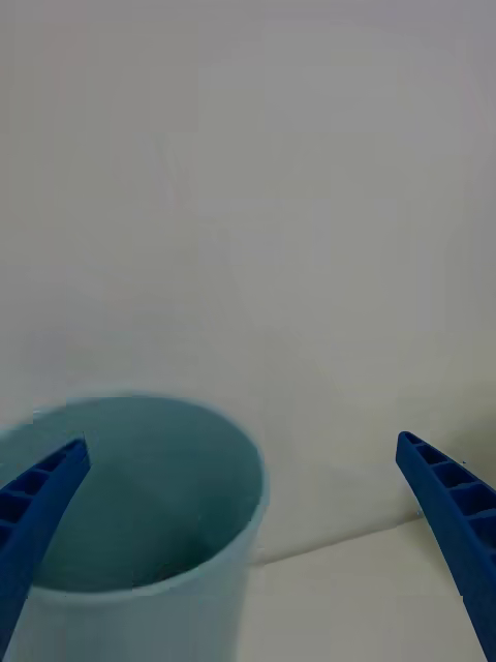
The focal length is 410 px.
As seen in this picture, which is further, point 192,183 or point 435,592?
point 435,592

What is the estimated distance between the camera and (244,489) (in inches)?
10.56

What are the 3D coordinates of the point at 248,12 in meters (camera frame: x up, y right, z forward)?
(0.207, 0.001, 0.260)

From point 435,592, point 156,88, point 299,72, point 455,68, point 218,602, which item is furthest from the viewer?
point 435,592

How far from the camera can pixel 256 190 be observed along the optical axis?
0.300 metres

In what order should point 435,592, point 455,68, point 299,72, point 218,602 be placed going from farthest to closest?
point 435,592 > point 455,68 > point 299,72 > point 218,602

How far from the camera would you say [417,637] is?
38.1 centimetres

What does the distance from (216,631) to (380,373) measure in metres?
0.268

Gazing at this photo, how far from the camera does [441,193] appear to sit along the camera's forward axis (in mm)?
353

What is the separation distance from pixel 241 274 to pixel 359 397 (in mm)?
181

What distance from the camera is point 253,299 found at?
32.9cm

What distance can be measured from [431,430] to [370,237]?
24.6 centimetres

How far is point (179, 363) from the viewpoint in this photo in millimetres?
327

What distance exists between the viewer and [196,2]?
0.816 feet

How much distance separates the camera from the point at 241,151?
28.7cm

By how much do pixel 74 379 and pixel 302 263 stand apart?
0.199 metres

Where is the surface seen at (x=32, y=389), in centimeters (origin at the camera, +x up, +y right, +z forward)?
(-4.1, -15.6, 29.5)

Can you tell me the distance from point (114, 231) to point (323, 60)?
190mm

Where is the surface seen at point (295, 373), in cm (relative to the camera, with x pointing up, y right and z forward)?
(-3.7, 4.4, 36.8)

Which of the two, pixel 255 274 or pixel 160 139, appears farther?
pixel 255 274

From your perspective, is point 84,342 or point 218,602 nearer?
point 218,602

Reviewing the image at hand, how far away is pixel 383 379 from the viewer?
0.406 m

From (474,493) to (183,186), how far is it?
249mm
